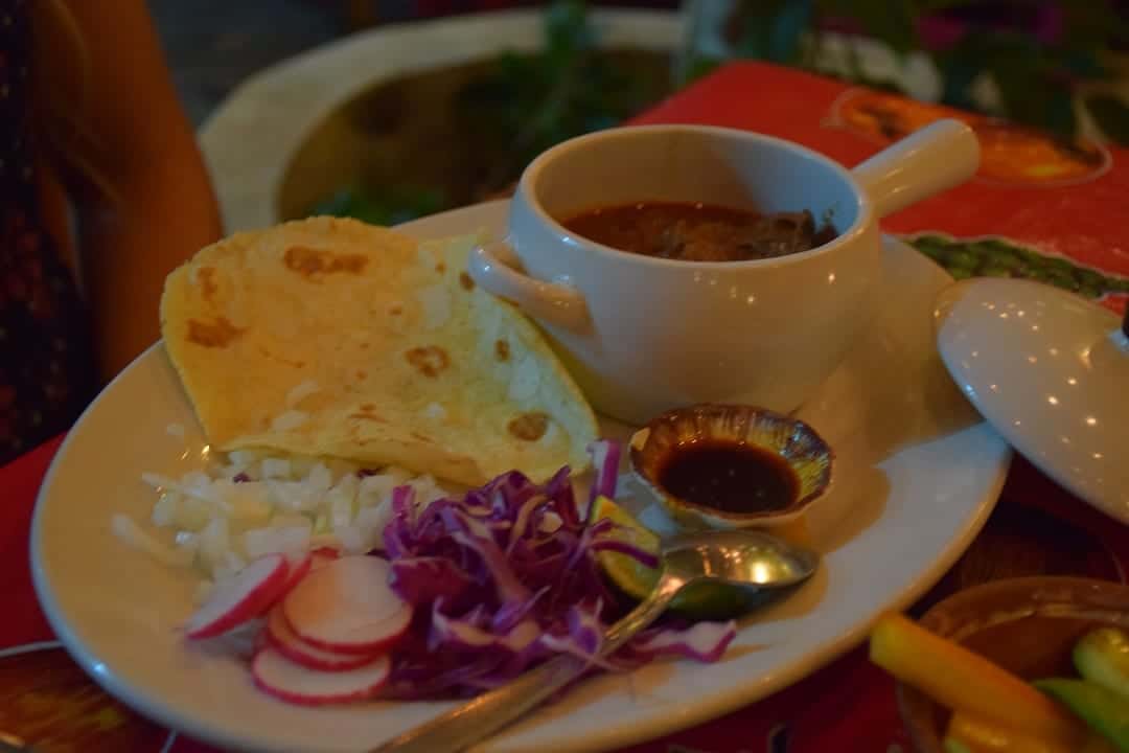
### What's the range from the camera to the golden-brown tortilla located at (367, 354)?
Approx. 52.8 centimetres

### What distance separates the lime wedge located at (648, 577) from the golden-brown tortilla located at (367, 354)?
Approx. 15.3 centimetres

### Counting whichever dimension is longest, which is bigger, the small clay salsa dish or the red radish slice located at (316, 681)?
The small clay salsa dish

